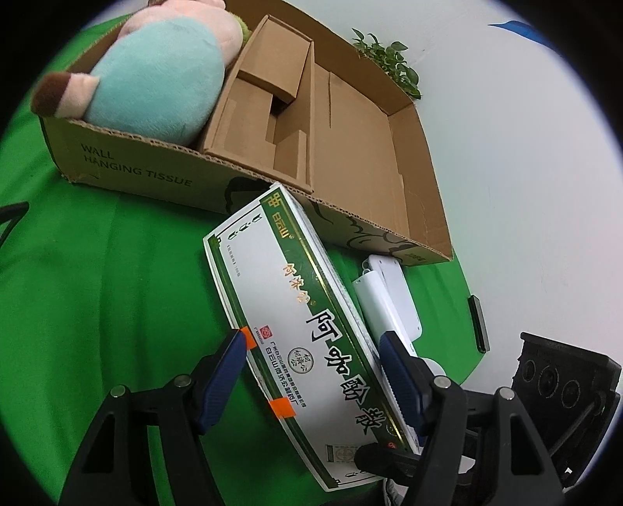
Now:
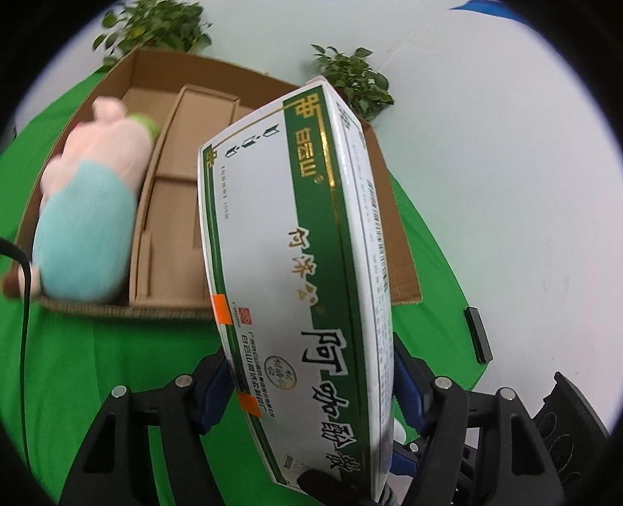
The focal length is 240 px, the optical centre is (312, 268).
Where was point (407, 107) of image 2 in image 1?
[433, 104]
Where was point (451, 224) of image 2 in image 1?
[462, 217]
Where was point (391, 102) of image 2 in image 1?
[419, 97]
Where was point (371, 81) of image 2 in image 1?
[403, 73]
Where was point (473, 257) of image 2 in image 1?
[480, 250]
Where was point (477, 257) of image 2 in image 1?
[483, 251]
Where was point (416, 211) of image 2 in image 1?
hidden
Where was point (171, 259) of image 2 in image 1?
[242, 141]
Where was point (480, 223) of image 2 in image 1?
[490, 220]
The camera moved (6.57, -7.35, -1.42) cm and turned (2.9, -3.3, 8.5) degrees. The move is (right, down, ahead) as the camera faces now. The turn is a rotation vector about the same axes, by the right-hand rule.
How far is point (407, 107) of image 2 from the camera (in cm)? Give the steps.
In image 1: (433, 104)
Lens distortion: too large to triangulate
Estimated depth ≈ 80.0 cm
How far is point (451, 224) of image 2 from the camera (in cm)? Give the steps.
In image 1: (462, 217)
Lens distortion: too large to triangulate
Estimated depth ≈ 67.7 cm
